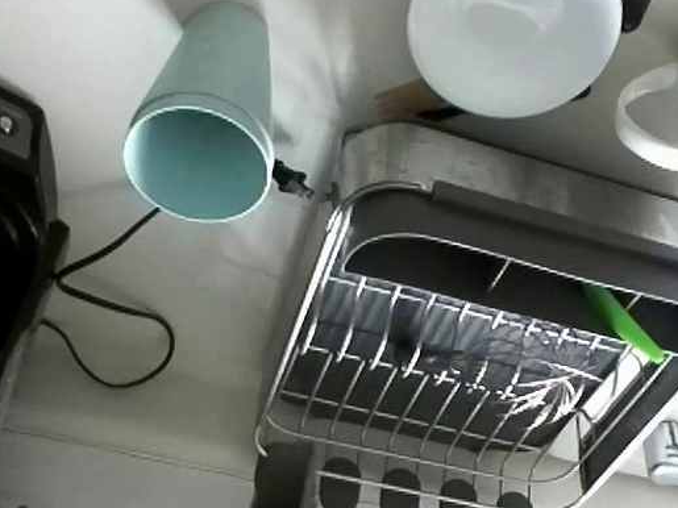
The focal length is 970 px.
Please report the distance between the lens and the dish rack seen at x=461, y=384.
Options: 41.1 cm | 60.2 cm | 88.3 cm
88.3 cm
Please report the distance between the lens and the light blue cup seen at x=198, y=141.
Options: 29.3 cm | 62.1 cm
62.1 cm
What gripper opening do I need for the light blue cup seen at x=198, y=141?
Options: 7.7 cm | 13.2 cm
7.7 cm
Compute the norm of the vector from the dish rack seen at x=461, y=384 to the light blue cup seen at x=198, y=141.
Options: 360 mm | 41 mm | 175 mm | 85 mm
360 mm
